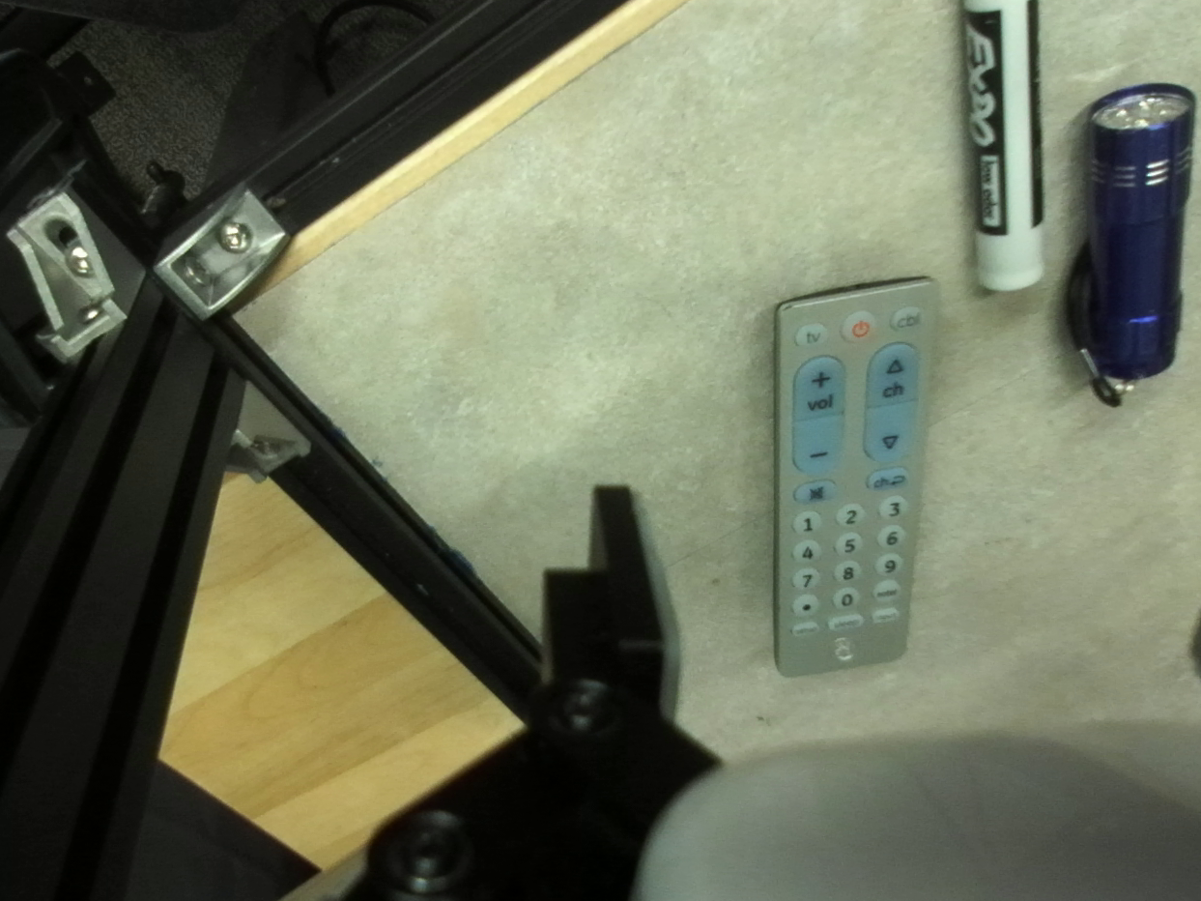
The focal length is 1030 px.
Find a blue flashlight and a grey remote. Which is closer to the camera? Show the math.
Blue flashlight: at (1133, 243), depth ≈ 29.7 cm
Grey remote: at (854, 484), depth ≈ 33.7 cm
Compare the depths: 29.7 < 33.7
Closer to the camera: blue flashlight
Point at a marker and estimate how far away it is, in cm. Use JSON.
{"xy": [1005, 133], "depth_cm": 27.7}
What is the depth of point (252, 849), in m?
0.53
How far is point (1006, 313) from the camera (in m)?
0.33
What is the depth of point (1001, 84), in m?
0.27
